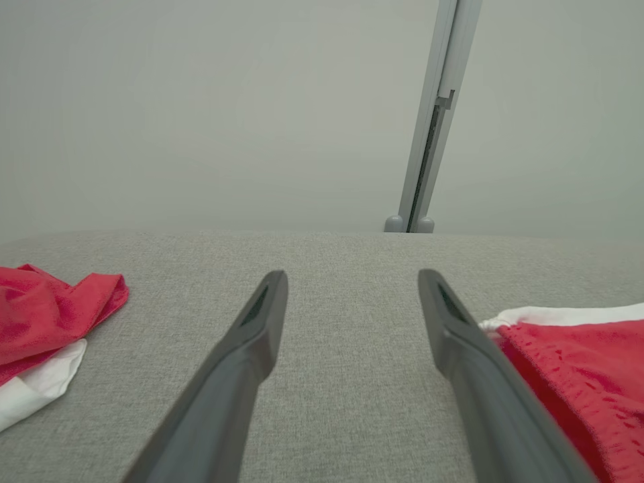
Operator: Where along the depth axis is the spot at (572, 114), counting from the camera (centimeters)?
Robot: Approximately 61.6 cm
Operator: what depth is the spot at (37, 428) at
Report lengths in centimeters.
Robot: Approximately 17.7 cm
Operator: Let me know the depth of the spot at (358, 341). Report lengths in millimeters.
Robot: Approximately 229 mm
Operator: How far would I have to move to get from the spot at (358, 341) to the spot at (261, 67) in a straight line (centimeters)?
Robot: Approximately 52.1 cm
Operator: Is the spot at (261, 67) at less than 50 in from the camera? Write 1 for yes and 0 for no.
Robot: 1
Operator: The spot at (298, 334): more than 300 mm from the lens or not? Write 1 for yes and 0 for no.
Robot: 0
